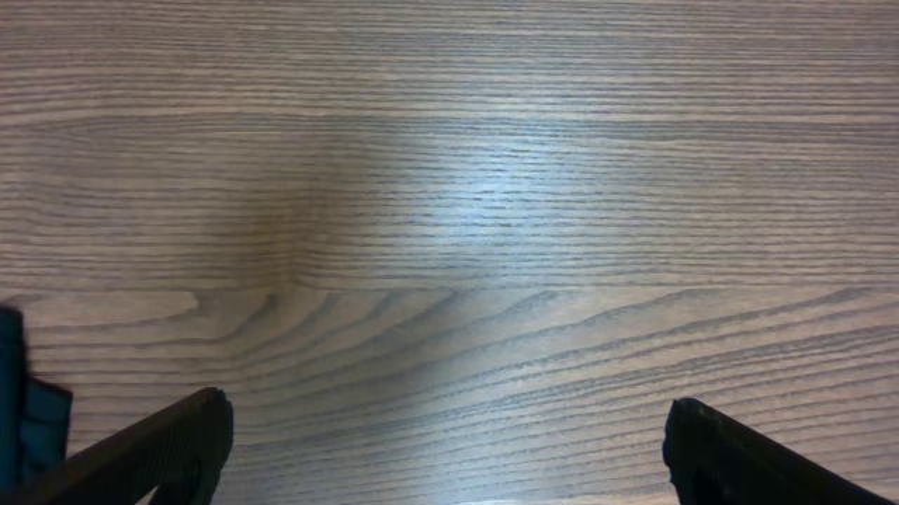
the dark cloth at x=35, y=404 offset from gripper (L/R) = left by 0.202 metres
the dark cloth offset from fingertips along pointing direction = 0.094 metres
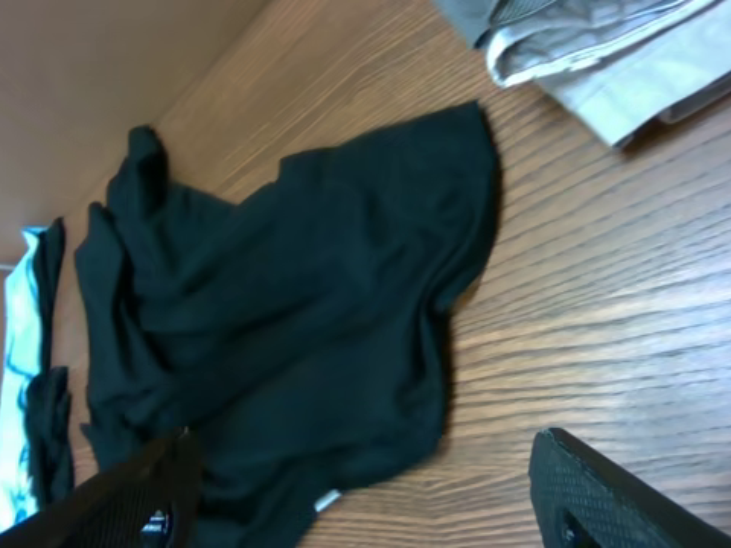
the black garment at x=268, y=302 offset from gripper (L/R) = left by 0.072 metres
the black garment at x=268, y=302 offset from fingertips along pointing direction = 0.250 metres
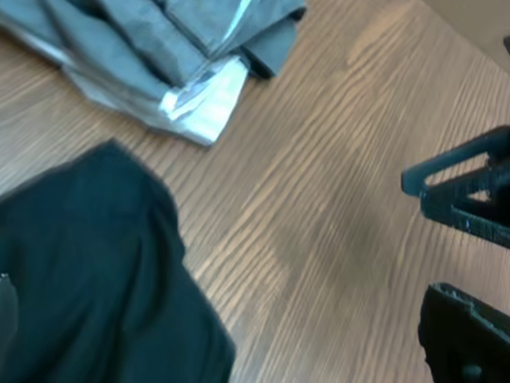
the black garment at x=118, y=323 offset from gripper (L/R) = left by 0.073 metres
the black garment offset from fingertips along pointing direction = 0.147 metres
